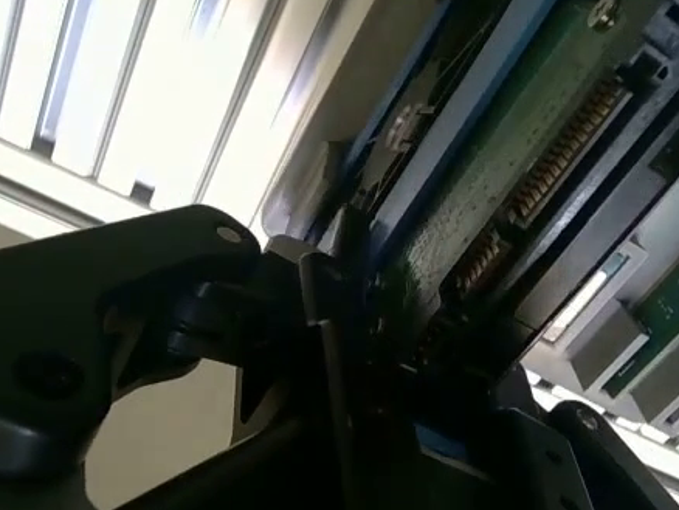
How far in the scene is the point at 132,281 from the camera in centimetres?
9.0

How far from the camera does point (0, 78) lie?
0.244 metres

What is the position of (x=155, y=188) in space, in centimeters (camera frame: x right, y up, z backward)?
(-7.7, 2.8, -26.2)

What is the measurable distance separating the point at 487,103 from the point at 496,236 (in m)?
0.030

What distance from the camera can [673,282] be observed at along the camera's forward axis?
0.249 meters

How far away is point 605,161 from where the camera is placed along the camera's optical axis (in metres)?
0.095

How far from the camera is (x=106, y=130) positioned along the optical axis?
251 millimetres

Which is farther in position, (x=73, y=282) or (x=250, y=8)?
(x=250, y=8)

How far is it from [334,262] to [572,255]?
4.9 centimetres

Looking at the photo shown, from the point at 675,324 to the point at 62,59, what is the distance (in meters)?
0.263

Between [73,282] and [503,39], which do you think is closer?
[73,282]

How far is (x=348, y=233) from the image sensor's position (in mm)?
148

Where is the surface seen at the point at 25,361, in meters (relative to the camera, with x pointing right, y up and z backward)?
(-0.036, -0.012, -0.071)

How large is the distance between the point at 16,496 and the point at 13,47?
22.1cm

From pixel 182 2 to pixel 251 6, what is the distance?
25 mm

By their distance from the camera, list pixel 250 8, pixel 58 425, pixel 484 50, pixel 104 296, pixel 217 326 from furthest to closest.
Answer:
pixel 250 8
pixel 484 50
pixel 217 326
pixel 104 296
pixel 58 425

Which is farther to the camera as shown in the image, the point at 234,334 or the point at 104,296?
the point at 234,334

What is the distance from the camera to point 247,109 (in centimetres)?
24.2

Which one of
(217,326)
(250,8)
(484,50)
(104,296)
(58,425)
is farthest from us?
(250,8)

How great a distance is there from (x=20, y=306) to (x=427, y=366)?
68mm

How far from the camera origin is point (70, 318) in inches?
3.11

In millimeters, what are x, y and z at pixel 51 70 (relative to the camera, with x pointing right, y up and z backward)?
(-110, 70, -241)

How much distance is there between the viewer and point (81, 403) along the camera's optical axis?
0.227 ft
